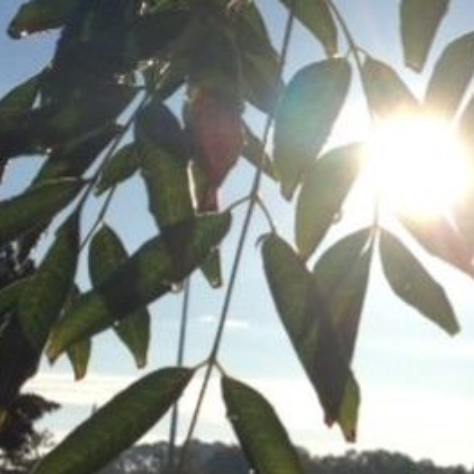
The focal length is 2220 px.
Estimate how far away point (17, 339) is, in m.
0.869
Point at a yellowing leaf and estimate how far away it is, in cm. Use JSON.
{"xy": [273, 460], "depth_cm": 84.3}
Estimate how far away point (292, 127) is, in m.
0.853
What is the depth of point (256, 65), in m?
0.966
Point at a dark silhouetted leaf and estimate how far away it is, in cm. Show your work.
Location: (307, 323)
Edge pixels: (271, 235), (337, 417)
Size in the image = sqrt((337 - 271)^2 + (417 - 235)^2) = 194 px
Actual size: about 7.0 cm
Depth = focal length * actual size / size in the image = 2220 * 7.0 / 194 = 80.1 cm
